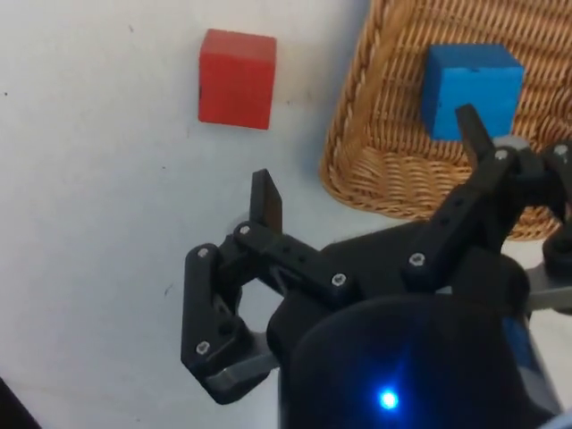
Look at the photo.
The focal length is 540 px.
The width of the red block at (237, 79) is 1.9 inches.
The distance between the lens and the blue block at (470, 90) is 13.4 inches.
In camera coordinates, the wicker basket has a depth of 15.8 inches.
